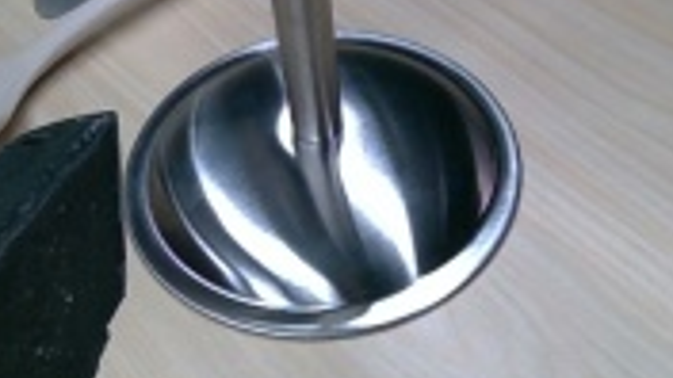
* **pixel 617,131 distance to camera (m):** 0.318
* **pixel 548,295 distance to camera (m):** 0.276
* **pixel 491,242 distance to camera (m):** 0.287
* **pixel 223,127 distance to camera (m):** 0.320
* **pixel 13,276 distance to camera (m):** 0.069
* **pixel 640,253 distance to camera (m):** 0.283
